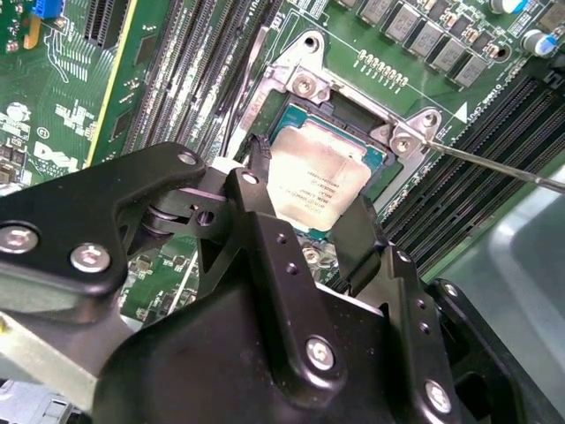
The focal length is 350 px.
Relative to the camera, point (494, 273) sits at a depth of 160 millimeters.
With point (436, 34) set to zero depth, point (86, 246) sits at -53 millimeters.
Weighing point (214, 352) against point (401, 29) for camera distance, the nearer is point (214, 352).
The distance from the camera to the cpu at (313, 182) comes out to 151 millimeters.
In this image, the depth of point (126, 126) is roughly 139 millimeters.
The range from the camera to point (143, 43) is 113 millimeters.
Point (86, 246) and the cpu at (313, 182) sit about 101 millimeters from each other.
